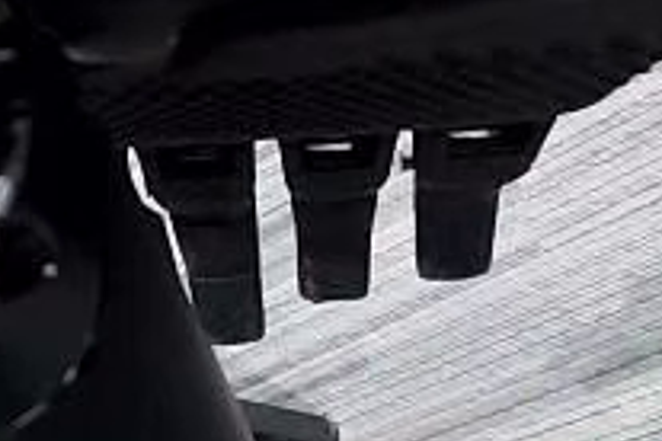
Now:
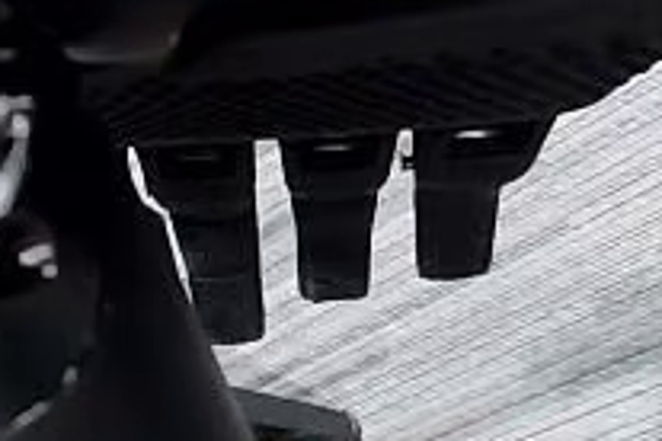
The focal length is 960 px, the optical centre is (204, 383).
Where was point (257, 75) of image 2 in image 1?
on the gripper
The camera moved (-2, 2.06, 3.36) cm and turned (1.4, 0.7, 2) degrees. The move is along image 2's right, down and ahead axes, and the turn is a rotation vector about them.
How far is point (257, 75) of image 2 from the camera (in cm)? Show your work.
In image 1: it moves with the camera, so can't triangulate
Estimated depth ≈ 6.4 cm
